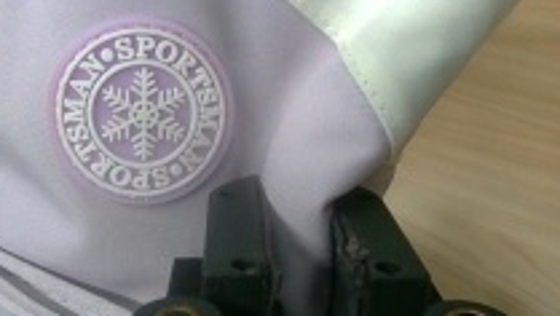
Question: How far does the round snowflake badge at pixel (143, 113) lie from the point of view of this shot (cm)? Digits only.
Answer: 9.1

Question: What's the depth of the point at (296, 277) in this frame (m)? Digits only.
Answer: 0.096

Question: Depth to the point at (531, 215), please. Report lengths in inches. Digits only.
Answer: 10.3

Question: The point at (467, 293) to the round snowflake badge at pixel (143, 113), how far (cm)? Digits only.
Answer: 19.9

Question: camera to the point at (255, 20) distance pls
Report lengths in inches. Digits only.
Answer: 3.6

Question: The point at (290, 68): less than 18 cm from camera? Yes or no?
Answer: yes

